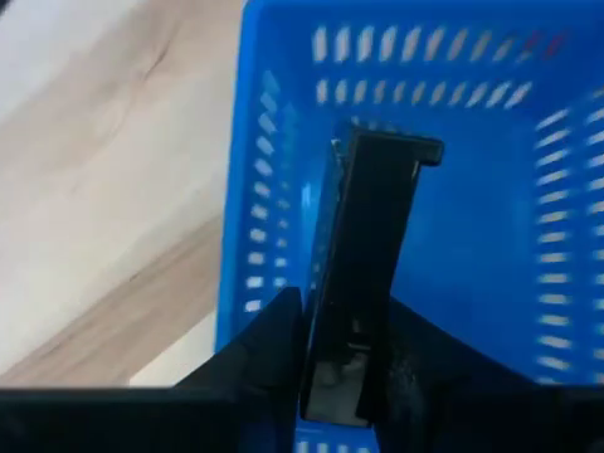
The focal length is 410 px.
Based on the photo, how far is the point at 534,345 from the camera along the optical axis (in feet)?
0.481

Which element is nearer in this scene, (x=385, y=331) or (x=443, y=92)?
(x=385, y=331)

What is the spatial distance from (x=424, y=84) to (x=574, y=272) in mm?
79

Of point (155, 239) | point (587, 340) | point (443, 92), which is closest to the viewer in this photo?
point (587, 340)

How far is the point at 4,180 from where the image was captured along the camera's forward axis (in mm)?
179

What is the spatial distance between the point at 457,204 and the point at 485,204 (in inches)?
0.40

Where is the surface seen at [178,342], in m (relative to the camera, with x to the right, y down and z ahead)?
(-0.050, 0.047, 0.162)

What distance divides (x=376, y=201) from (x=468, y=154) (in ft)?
0.337

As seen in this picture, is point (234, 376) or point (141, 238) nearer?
point (234, 376)

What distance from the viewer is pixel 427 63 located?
134mm

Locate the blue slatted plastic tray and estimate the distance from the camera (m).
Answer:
[593, 252], 0.122 m

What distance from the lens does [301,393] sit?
0.263 ft

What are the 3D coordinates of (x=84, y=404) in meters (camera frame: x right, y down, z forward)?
(-0.019, 0.015, 0.034)

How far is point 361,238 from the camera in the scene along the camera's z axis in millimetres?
73

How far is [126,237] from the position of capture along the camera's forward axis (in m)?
0.170

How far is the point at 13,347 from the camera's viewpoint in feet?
0.554

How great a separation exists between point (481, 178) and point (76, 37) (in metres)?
0.187

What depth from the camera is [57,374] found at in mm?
165
